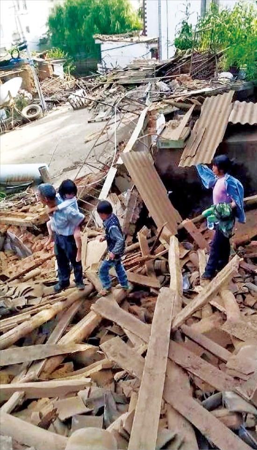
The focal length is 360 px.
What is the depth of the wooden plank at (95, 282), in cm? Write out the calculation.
Endpoints: (86, 270), (101, 291)
True size ≈ 32.7 cm
Size in pixels = √((101 − 86)² + (291 − 270)²) = 26 px
Depth = focal length × true size / size in pixels = 360 × 32.7 / 26 = 452.8 cm
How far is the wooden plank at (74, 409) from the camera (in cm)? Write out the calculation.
Endpoints: (56, 412), (83, 402)
True size ≈ 23.2 cm
Size in pixels = √((83 − 56)² + (412 − 402)²) = 29 px
Depth = focal length × true size / size in pixels = 360 × 23.2 / 29 = 288.0 cm
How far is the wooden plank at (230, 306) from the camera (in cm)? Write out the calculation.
Endpoints: (226, 288), (235, 320)
True size ≈ 36.6 cm
Size in pixels = √((235 − 226)² + (320 − 288)²) = 33 px
Depth = focal length × true size / size in pixels = 360 × 36.6 / 33 = 399.3 cm
